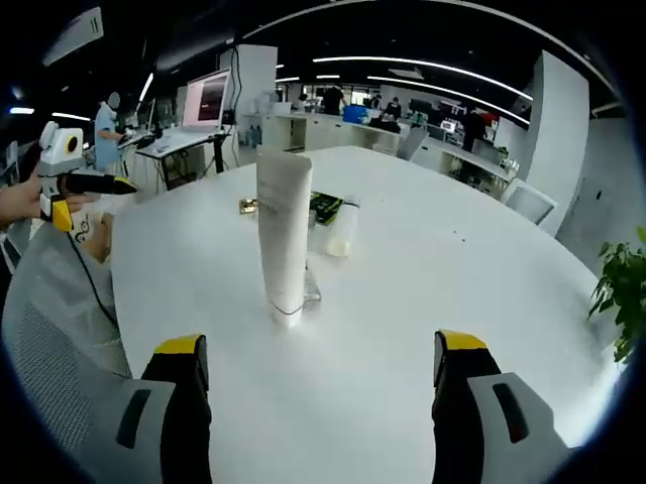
Prompt: What's the camera's distance to the surface at (356, 157)?
(a) 126.6 centimetres
(b) 181.5 centimetres
(c) 61.6 centimetres
(d) 88.3 centimetres
Response: d

Prompt: Tell me the distance from the viewpoint to the white tube located at (283, 237).
(a) 15.6 centimetres
(b) 1.6 centimetres
(c) 3.4 centimetres
(d) 7.2 centimetres
Response: a

Prompt: The surface at (411, 236) or the pale bottle located at (341, 230): which one is nearer the camera?
(a) the surface at (411, 236)
(b) the pale bottle located at (341, 230)
Response: b

Prompt: What is the depth separation between the surface at (403, 132) and the surface at (287, 121), the farther of the two?
(a) 117.2 centimetres
(b) 378.1 centimetres
(c) 210.5 centimetres
Response: a

